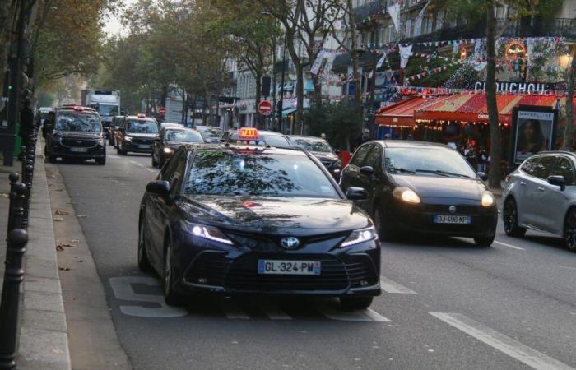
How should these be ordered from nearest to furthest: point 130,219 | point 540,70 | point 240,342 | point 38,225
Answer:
1. point 240,342
2. point 38,225
3. point 130,219
4. point 540,70

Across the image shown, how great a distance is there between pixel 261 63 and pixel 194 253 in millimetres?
57924

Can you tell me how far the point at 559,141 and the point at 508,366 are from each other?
1485 inches

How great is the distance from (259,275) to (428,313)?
1.68 meters

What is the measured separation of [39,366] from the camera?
6.17 meters

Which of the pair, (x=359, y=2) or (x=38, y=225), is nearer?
(x=38, y=225)

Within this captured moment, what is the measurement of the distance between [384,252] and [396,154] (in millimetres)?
3095

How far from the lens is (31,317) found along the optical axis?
7.66 metres

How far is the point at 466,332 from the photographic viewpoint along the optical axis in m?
8.27

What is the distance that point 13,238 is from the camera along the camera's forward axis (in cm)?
526

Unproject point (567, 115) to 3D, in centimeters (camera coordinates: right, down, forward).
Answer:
(901, -224, 3441)

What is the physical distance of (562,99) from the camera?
4247 centimetres

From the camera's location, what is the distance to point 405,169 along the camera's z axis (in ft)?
53.2

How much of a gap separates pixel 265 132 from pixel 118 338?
22.0 meters

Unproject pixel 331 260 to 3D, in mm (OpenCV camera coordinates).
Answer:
(342, 595, 8438)

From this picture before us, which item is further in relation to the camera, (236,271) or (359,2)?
(359,2)

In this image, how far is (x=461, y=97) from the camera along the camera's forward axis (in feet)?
155

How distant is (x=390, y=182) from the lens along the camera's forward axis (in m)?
15.8

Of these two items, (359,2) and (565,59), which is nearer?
(565,59)

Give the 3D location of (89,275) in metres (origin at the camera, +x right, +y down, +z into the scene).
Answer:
(-2.00, 0.92, 10.75)

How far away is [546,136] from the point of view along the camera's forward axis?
32.5 metres

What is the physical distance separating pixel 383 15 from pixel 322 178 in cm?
5417

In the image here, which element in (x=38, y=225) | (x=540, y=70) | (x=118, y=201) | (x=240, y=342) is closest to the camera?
(x=240, y=342)
